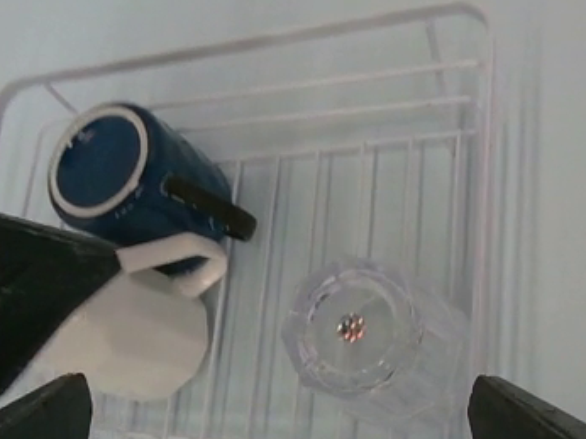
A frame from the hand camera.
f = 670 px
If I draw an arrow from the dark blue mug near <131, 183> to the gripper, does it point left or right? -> right
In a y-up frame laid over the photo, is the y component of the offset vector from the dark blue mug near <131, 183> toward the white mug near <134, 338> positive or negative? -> negative
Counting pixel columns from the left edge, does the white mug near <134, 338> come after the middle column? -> no
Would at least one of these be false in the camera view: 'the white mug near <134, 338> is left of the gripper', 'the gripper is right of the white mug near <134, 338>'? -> no
